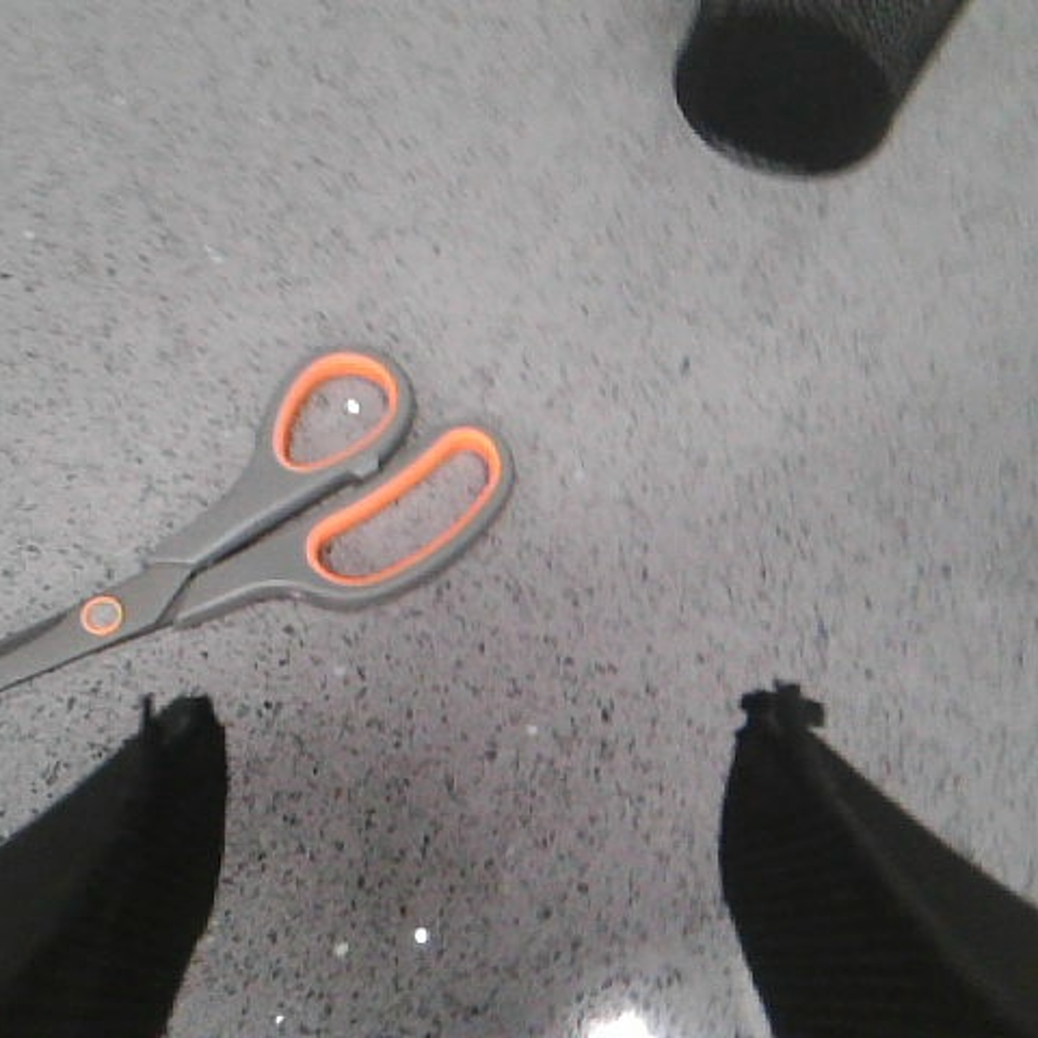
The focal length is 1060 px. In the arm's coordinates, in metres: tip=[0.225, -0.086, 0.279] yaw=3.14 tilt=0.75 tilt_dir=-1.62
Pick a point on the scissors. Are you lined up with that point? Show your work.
Scissors: at (251, 550)
Where the gripper would land, going straight down: (428, 860)
Error right in the picture ≈ -0.052 m
Error up in the picture ≈ 0.078 m
Picture right, in the arm's axes = (cos(yaw), sin(yaw)) = (cos(3.14), sin(3.14)) = (-1.000, 0.002)
Picture up, in the arm's axes = (-sin(yaw), cos(yaw)) = (-0.002, -1.000)
Move = error right * picture right + error up * picture up = -0.052 * (-1.000, 0.002) + 0.078 * (-0.002, -1.000) = (0.052, -0.078) m
Goal = tip + move = (0.225, -0.086) + (0.052, -0.078) = (0.277, -0.164) m
Length of the move = sqrt(0.052^2 + (-0.078)^2) = 0.094 m
Lined up (within 0.02 m)? 0.094 >= 0.02, so no
